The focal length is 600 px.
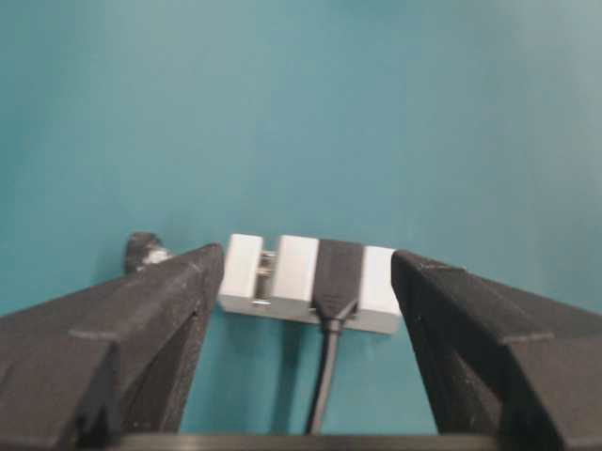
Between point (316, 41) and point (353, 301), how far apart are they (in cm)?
14.9

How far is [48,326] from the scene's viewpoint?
8.3cm

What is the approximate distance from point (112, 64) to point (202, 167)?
3.05 inches

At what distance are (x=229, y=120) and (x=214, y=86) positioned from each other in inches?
0.86

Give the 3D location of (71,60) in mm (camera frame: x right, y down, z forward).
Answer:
(-107, -79, 289)

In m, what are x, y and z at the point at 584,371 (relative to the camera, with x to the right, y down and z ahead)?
(0.036, 0.018, 0.073)

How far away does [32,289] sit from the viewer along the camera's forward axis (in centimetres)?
23.0

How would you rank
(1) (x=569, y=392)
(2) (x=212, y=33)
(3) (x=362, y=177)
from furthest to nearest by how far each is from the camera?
(2) (x=212, y=33) > (3) (x=362, y=177) > (1) (x=569, y=392)

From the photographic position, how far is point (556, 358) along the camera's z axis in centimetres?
7.6

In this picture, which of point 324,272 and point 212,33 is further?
point 212,33

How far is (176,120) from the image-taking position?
26.9 centimetres

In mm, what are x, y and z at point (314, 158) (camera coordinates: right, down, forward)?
(10, -28, 259)

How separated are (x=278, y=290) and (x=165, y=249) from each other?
54 mm

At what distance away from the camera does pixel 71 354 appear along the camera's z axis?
0.247ft

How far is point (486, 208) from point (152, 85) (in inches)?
6.30

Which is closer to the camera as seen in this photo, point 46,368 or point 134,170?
point 46,368

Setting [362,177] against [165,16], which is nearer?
[362,177]

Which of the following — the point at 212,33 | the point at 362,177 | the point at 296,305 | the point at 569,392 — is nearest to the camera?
the point at 569,392

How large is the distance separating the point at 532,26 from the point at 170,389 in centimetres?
26.2

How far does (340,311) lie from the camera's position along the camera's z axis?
7.72 inches

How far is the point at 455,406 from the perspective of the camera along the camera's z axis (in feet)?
0.385

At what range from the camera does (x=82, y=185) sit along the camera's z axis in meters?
0.253

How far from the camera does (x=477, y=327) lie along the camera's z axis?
0.299 feet
